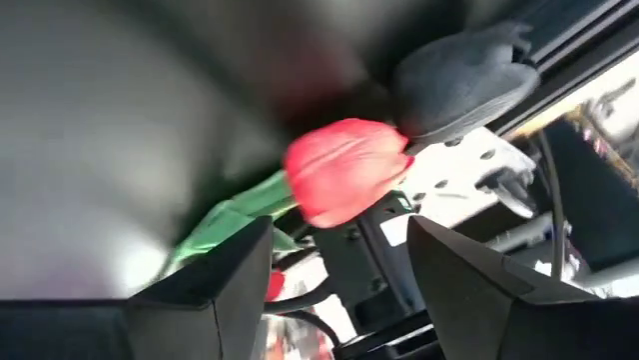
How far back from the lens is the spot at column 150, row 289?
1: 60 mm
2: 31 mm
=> 1
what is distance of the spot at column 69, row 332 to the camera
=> 33 mm
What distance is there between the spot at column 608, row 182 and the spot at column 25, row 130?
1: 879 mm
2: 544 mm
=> 2
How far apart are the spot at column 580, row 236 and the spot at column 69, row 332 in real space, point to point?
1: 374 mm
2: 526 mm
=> 2
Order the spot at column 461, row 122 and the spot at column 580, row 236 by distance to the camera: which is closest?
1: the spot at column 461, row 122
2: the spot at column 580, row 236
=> 1
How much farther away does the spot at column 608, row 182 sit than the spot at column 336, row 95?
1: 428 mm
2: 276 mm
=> 2
